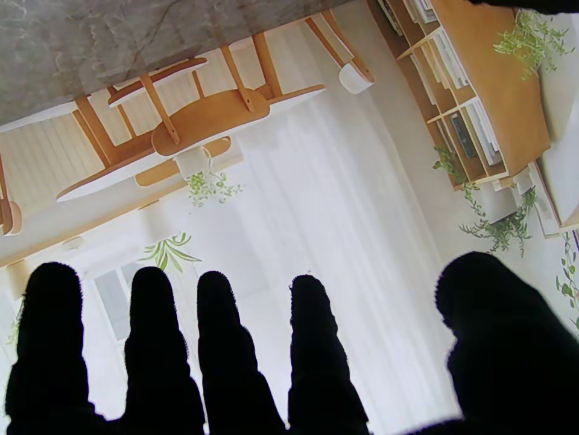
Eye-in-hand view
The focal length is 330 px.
Please report the distance between the lens and the point at column 213, row 184.

45.7 cm.

Distance from the point at column 342, row 66 to the point at column 268, row 298?

36.9 cm.

For the point at column 575, row 47 and the point at column 342, row 66, whose distance to the camera is larger?

The point at column 575, row 47.

What's the spatial distance between the point at column 213, row 184 and the point at column 575, row 47?

70.7 cm.

Depth of the point at column 411, row 40 from the viewer?

55.1 cm.

